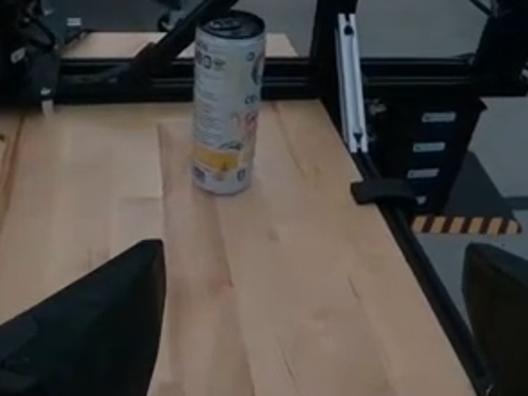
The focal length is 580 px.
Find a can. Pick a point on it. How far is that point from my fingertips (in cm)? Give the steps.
Where the fingertips would meet: pixel (329, 275), depth ≈ 11.0 cm
Can: pixel (229, 36), depth ≈ 44.9 cm
Forward = object depth - fingertip depth = 44.9 - 11.0 = 33.9 cm
Right of the fingertips ≈ -4.6 cm
Down from the fingertips ≈ -12.5 cm
Distance = sqrt(forward^2 + right^2 + down^2) = sqrt(33.9^2 + (-4.6)^2 + (-12.5)^2) = 36.4 cm
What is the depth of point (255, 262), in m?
0.47
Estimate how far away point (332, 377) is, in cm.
39.5
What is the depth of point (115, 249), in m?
0.47
